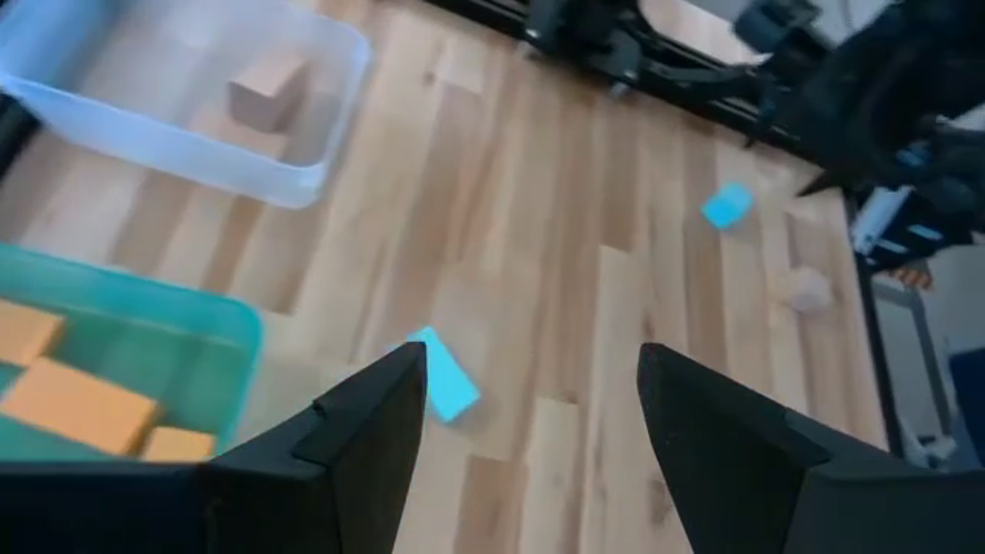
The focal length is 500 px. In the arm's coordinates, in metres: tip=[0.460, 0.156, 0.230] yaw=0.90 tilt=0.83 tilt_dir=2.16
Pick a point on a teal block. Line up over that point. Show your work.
Teal block: at (444, 377)
Where the gripper would land: (397, 460)
Gap right in the picture ≈ 0.025 m
Gap up in the picture ≈ 0.053 m
Picture right, in the arm's axes = (cos(yaw), sin(yaw)) = (cos(0.90), sin(0.90)) = (0.622, 0.783)
Picture up, in the arm's axes = (-sin(yaw), cos(yaw)) = (-0.783, 0.622)
Move = gap right · picture right + gap up · picture up = 0.025 · (0.622, 0.783) + 0.053 · (-0.783, 0.622) = (-0.026, 0.053) m
Goal = tip + move = (0.460, 0.156) + (-0.026, 0.053) = (0.434, 0.209) m
Distance to move = √((-0.026)² + 0.053²) = 0.059 m
Already lined up (within 0.02 m)? 0.059 ≥ 0.02, so no
